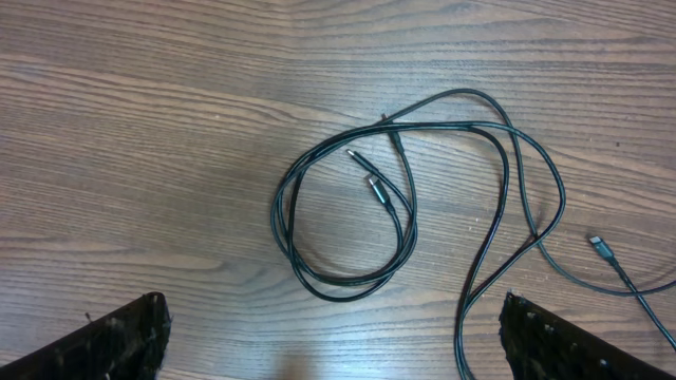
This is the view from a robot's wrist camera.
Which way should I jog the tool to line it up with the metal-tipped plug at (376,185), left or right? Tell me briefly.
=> My answer: right.
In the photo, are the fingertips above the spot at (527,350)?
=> Yes.
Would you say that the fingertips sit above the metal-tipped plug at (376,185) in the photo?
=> No.
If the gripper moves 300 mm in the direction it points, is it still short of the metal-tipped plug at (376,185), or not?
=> No.
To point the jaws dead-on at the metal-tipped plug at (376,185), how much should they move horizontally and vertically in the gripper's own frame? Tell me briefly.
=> Shift 36 mm right and 70 mm down.
